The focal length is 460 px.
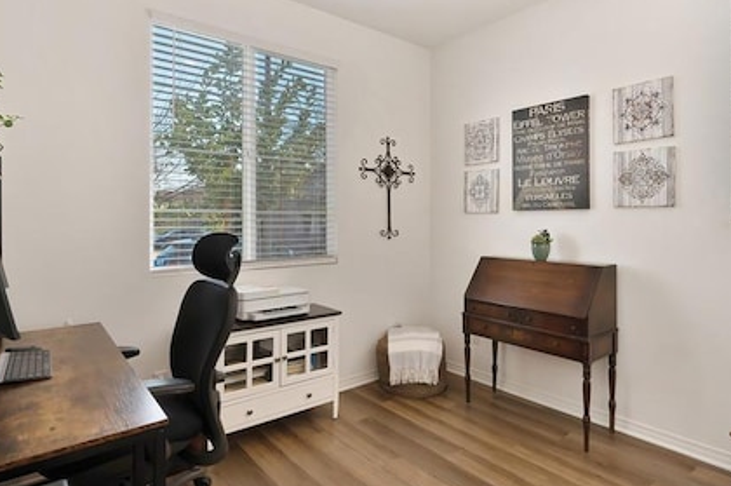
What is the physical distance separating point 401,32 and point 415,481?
322cm

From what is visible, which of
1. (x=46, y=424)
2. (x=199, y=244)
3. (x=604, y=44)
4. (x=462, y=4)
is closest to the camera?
(x=46, y=424)

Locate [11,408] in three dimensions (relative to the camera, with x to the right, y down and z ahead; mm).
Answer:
(-947, 444, 1405)

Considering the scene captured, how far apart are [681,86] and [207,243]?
2.60 metres

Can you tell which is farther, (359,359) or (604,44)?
(359,359)

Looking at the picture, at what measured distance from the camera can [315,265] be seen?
3431 millimetres

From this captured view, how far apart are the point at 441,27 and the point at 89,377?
324 cm

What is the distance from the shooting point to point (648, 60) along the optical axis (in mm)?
2447

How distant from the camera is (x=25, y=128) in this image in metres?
2.46

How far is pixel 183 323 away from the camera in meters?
2.23

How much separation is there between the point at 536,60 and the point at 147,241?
2787 millimetres

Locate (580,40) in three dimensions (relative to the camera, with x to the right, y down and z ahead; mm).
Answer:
(1419, -1331, 2792)

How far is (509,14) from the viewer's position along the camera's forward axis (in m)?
3.26

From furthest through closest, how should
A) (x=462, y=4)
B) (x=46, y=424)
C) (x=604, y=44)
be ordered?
(x=462, y=4) → (x=604, y=44) → (x=46, y=424)

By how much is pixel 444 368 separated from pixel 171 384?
2213mm

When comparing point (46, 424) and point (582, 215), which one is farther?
point (582, 215)

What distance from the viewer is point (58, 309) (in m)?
2.56

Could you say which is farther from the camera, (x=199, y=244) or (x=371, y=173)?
(x=371, y=173)

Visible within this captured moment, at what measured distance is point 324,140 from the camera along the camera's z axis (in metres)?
3.50

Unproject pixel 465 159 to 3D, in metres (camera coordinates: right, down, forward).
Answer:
(0.84, -0.70, 3.68)

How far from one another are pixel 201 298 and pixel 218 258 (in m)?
0.21

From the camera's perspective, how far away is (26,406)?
142 cm

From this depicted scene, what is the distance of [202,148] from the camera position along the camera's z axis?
2995 mm
